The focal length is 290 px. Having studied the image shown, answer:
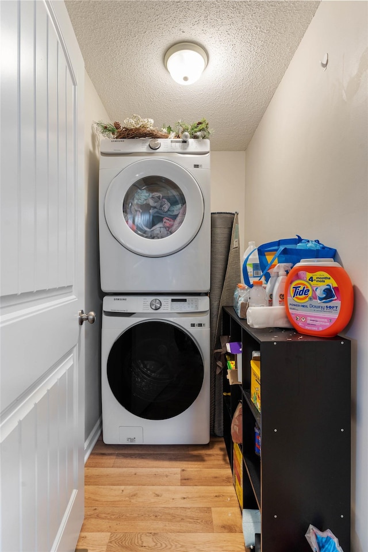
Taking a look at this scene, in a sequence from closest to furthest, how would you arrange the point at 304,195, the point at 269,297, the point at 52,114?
the point at 52,114 < the point at 269,297 < the point at 304,195

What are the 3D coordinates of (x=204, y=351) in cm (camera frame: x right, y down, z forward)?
(12, 44, 171)

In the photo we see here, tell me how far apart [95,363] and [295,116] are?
1876mm

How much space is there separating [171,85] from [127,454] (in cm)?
228

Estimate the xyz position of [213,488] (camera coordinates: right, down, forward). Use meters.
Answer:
(0.14, 1.03, 1.43)

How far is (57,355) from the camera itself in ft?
2.84

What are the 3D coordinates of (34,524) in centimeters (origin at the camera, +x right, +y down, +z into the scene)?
(-36, 60, 72)

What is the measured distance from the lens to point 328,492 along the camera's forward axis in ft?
3.07

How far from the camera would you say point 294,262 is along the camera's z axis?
1198 mm

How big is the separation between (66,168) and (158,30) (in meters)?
1.01

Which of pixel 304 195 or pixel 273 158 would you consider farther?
pixel 273 158

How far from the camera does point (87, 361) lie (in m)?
1.74

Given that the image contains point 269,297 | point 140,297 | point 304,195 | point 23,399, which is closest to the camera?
point 23,399

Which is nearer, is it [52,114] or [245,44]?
[52,114]

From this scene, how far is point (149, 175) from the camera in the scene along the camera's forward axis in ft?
5.55

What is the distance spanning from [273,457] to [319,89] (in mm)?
1462

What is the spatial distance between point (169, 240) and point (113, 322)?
1.92 ft

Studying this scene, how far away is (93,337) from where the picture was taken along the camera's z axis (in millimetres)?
1866

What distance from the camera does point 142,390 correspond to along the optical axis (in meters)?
1.70

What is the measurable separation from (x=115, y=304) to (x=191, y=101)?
5.02 feet

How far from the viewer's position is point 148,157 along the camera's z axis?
1.72m

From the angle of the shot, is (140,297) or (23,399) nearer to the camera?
(23,399)

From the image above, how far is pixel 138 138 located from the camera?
176cm
